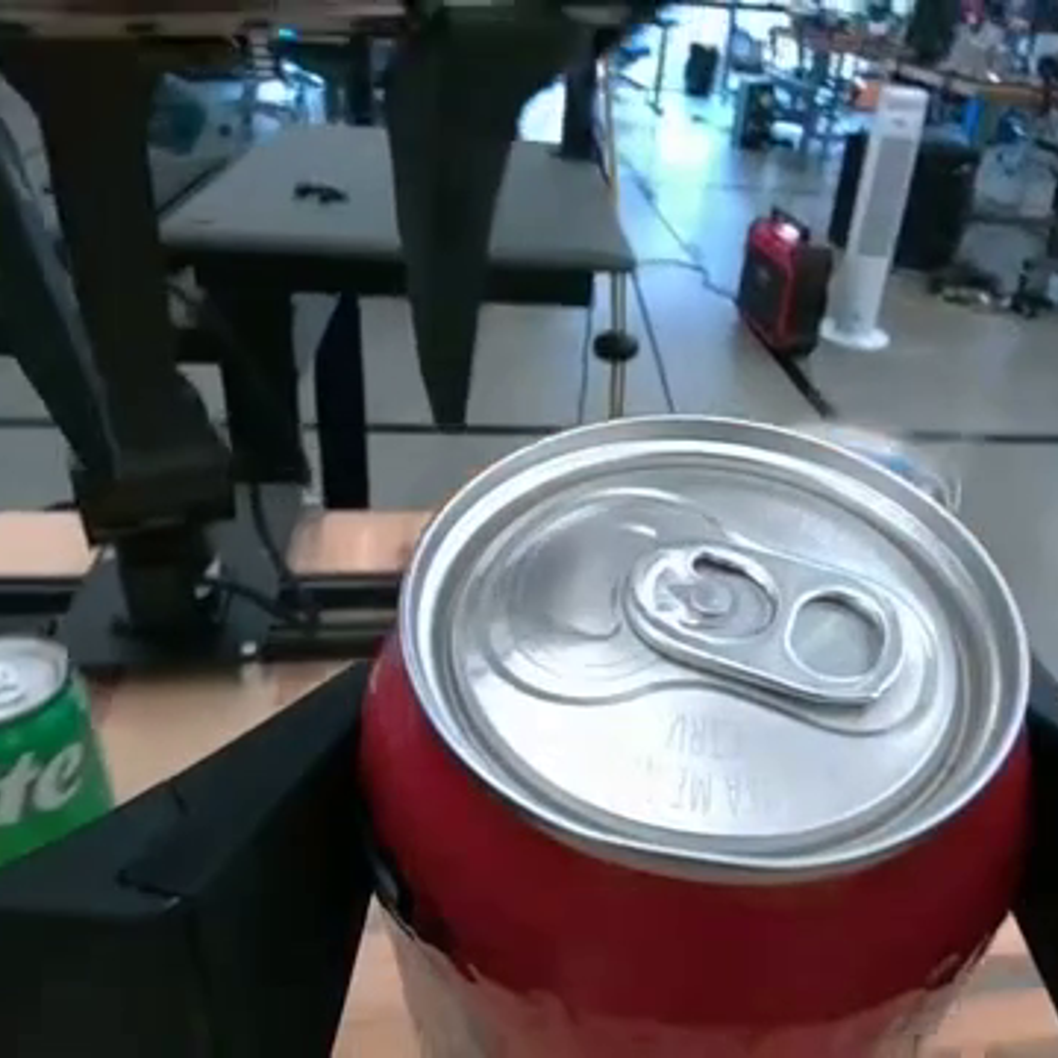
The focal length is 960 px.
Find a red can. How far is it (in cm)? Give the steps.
Pixel: (697, 750)
Endpoints: (362, 737), (1021, 737)
Size in pixels = 1021 - 362 = 659 px
True size: about 5.6 cm
Depth = focal length * true size / size in pixels = 960 * 5.6 / 659 = 8.2 cm
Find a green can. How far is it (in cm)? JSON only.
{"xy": [4, 721], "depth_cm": 38.0}
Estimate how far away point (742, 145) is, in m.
5.370
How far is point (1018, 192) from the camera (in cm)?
480.4
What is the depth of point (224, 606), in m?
0.604
